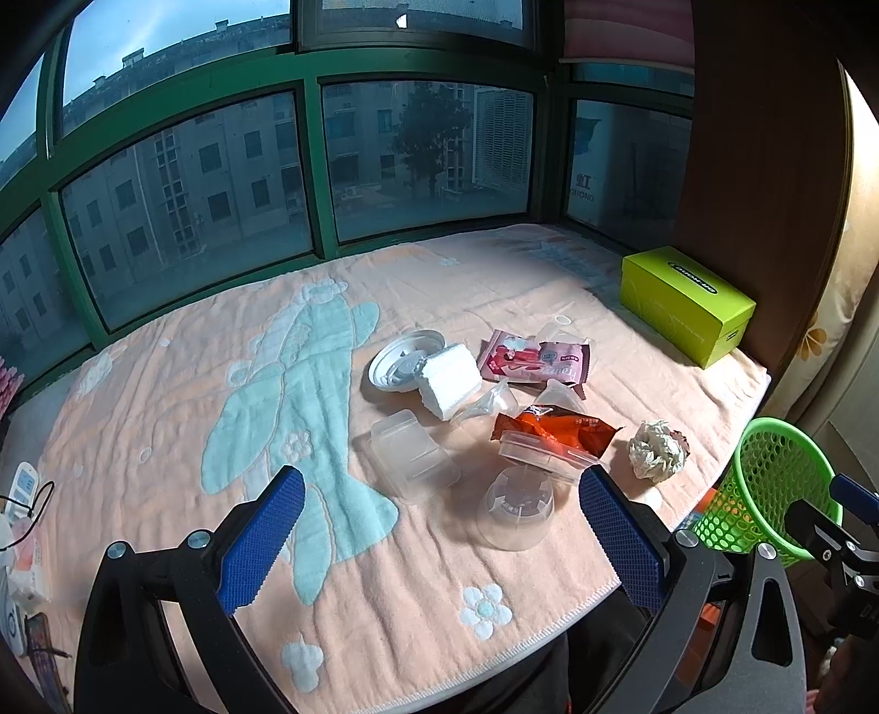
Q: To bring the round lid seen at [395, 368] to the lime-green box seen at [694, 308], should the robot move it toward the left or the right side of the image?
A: Right.
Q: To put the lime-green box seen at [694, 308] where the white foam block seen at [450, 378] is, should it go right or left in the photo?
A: Left.
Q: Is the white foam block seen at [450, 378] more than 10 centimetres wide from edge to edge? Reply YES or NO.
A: NO.
